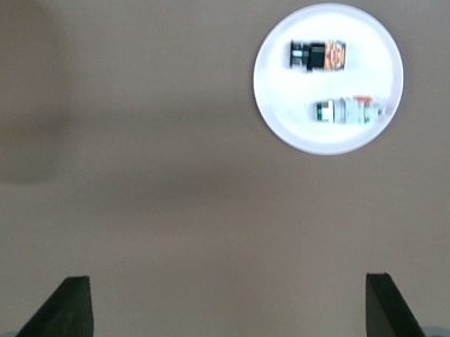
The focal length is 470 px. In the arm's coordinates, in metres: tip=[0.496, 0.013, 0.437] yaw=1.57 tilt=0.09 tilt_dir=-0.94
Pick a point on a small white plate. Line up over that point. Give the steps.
Small white plate: pixel (280, 106)
Going straight down, the gripper lands at: (270, 103)
Gap right in the picture: about 0.013 m
Gap up in the picture: about -0.005 m
Picture right, in the arm's axes = (cos(yaw), sin(yaw)) = (cos(1.57), sin(1.57)) = (0.001, 1.000)
Picture up, in the arm's axes = (-sin(yaw), cos(yaw)) = (-1.000, 0.001)
Move = gap right * picture right + gap up * picture up = 0.013 * (0.001, 1.000) + (-0.005) * (-1.000, 0.001) = (0.005, 0.013) m
New position = tip + move = (0.496, 0.013) + (0.005, 0.013) = (0.501, 0.026) m
Distance to move = sqrt(0.005^2 + 0.013^2) = 0.014 m
Lined up before the move (within 0.02 m)? 0.014 < 0.02, so yes
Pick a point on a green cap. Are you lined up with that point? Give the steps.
Green cap: pixel (347, 112)
Going straight down, the gripper lands at: (270, 103)
Gap right in the picture: about 0.093 m
Gap up in the picture: about -0.008 m
Picture right, in the arm's axes = (cos(yaw), sin(yaw)) = (cos(1.57), sin(1.57)) = (0.001, 1.000)
Picture up, in the arm's axes = (-sin(yaw), cos(yaw)) = (-1.000, 0.001)
Move = gap right * picture right + gap up * picture up = 0.093 * (0.001, 1.000) + (-0.008) * (-1.000, 0.001) = (0.008, 0.093) m
New position = tip + move = (0.496, 0.013) + (0.008, 0.093) = (0.504, 0.106) m
Distance to move = sqrt(0.008^2 + 0.093^2) = 0.093 m
Lined up (within 0.02 m)? 0.093 >= 0.02, so no
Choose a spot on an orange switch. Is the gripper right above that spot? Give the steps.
Orange switch: pixel (320, 54)
Going straight down, the gripper lands at: (270, 103)
Gap right in the picture: about 0.063 m
Gap up in the picture: about 0.060 m
Picture right, in the arm's axes = (cos(yaw), sin(yaw)) = (cos(1.57), sin(1.57)) = (0.001, 1.000)
Picture up, in the arm's axes = (-sin(yaw), cos(yaw)) = (-1.000, 0.001)
Move = gap right * picture right + gap up * picture up = 0.063 * (0.001, 1.000) + 0.060 * (-1.000, 0.001) = (-0.060, 0.063) m
New position = tip + move = (0.496, 0.013) + (-0.060, 0.063) = (0.436, 0.076) m
Distance to move = sqrt((-0.060)^2 + 0.063^2) = 0.087 m
Lined up (within 0.02 m)? 0.087 >= 0.02, so no
